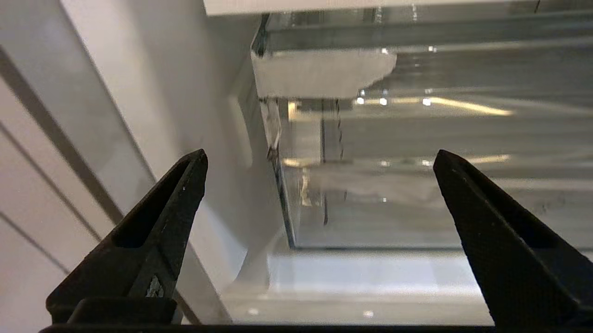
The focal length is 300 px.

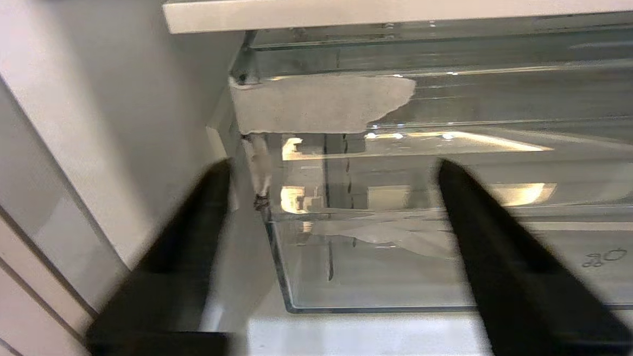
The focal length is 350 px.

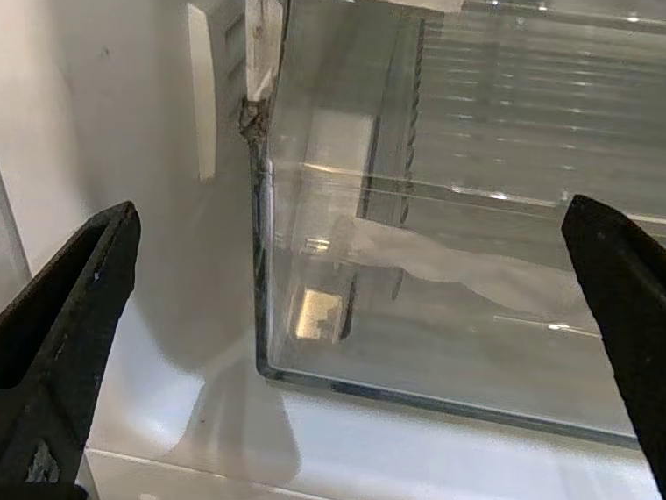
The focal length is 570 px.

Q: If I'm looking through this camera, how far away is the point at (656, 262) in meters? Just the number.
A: 0.101
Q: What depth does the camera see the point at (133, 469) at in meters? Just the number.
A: 0.180
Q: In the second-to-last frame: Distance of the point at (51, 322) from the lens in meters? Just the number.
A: 0.197
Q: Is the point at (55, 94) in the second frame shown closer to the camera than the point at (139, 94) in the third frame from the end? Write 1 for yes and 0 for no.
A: 1
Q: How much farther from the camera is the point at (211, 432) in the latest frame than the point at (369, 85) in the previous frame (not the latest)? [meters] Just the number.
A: 0.071
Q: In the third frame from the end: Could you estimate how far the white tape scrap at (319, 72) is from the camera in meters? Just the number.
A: 0.124
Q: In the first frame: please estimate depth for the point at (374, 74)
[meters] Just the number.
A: 0.125
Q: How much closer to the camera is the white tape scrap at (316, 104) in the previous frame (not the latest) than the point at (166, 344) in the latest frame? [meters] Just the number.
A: 0.067
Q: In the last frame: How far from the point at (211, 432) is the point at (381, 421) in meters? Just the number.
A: 0.055
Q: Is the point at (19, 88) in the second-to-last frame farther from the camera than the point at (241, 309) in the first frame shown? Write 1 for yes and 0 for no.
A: 0
